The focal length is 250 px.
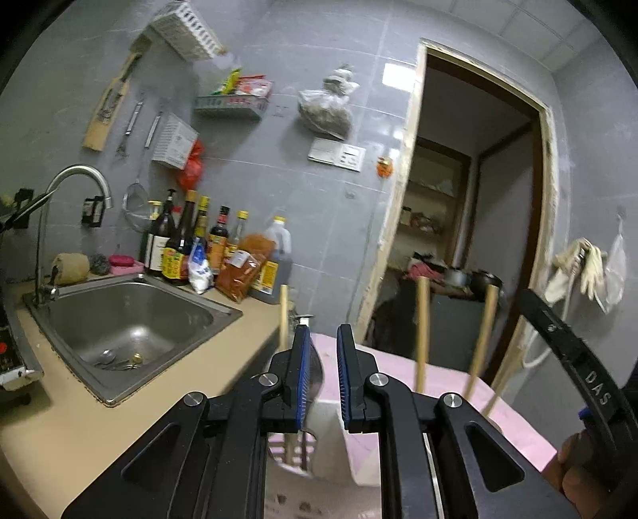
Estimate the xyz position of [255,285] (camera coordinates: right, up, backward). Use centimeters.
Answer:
(-19.0, -4.5, -70.3)

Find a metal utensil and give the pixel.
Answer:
[317,370]

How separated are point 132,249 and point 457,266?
2154 millimetres

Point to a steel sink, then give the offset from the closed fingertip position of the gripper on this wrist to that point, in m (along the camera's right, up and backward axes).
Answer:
(132, 319), offset (-0.511, -0.100, -0.382)

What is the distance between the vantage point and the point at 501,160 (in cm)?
132.4

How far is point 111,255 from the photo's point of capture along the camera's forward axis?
20.73 inches

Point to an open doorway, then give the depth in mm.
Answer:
(470, 239), 1734 mm

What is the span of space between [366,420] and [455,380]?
20.92 inches

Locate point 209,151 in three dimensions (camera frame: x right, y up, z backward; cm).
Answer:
(-41.9, 44.4, -78.0)

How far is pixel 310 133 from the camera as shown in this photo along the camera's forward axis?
742mm

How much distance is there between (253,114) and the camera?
2.289 ft

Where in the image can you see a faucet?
(80, 168)

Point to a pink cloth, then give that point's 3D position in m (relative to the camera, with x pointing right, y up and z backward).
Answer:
(399, 363), at (0.174, -0.205, -0.493)

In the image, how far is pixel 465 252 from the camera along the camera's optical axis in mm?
1768

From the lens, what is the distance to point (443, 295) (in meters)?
1.110

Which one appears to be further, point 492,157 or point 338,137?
point 492,157

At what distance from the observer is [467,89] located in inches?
44.53

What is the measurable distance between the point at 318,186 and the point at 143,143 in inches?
23.02

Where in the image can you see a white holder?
(329,447)

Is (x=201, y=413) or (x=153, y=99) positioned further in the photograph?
(x=153, y=99)

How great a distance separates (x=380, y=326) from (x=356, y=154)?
52.37 inches

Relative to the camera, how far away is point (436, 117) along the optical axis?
68.23 inches

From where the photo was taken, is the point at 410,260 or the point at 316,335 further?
the point at 410,260
